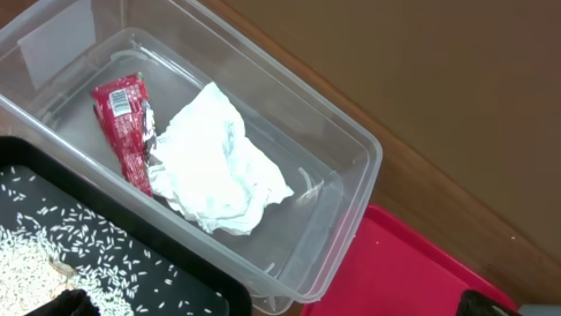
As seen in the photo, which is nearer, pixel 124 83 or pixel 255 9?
pixel 124 83

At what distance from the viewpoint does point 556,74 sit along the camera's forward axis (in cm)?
39.5

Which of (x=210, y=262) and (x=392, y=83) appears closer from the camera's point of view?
(x=210, y=262)

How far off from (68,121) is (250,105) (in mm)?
193

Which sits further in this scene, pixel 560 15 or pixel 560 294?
pixel 560 294

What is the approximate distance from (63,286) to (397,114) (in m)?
0.441

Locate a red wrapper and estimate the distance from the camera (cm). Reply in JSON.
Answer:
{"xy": [124, 125], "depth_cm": 36.4}

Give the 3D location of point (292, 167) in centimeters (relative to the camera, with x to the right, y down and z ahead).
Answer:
(1.4, 1.2, 45.1)

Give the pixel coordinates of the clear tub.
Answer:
(351,142)

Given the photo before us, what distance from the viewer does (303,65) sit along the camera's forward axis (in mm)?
531

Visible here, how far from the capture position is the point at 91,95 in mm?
395

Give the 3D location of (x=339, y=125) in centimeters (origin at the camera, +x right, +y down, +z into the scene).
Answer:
(6.0, -3.3, 38.6)

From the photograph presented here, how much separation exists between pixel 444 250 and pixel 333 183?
0.621 feet

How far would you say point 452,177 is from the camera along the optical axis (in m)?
0.559

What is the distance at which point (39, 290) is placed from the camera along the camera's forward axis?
0.305 metres

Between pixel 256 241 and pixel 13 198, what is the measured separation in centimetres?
22.9

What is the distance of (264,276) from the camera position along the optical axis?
28.2 cm

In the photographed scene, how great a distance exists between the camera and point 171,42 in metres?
0.422

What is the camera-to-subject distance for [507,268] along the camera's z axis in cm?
53.4

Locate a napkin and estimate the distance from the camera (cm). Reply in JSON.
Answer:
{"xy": [213, 159], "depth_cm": 38.1}
